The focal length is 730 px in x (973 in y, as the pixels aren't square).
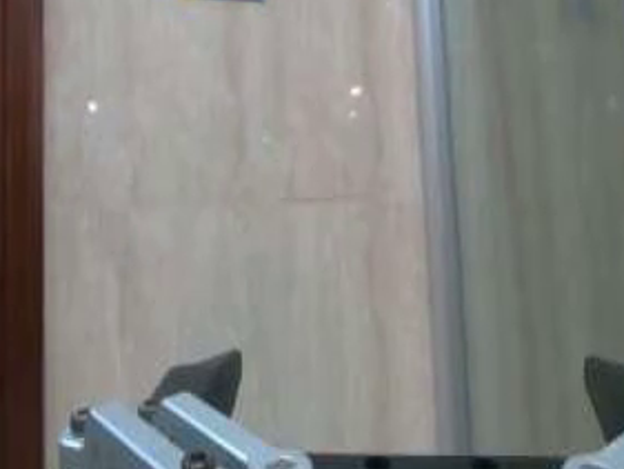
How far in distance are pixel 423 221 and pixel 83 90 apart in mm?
473

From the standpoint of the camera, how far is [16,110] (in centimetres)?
86.5

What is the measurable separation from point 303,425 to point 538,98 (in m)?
0.43

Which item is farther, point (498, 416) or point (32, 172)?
point (498, 416)

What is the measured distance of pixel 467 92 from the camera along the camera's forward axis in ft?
3.33

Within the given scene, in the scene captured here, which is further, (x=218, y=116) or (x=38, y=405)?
(x=218, y=116)

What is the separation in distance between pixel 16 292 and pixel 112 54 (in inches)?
9.46

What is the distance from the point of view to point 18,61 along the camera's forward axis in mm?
870

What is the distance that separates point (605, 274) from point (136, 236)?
0.55 meters

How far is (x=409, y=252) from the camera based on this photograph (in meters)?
1.03

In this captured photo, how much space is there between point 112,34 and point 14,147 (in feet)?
0.51

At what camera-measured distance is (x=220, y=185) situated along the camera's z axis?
3.122 feet

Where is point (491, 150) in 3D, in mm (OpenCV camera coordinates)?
(248, -88, 982)

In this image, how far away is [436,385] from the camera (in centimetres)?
102.5

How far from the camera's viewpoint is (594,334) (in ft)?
2.57

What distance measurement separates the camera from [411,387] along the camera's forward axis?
3.347 ft

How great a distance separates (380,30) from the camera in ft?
3.40

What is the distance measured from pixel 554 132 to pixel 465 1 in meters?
0.26

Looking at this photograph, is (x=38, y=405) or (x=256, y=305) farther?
(x=256, y=305)

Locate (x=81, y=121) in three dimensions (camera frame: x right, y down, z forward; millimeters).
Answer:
(-279, -106, 904)

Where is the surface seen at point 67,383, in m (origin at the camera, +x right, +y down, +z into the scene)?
(-0.279, 0.125, 0.883)
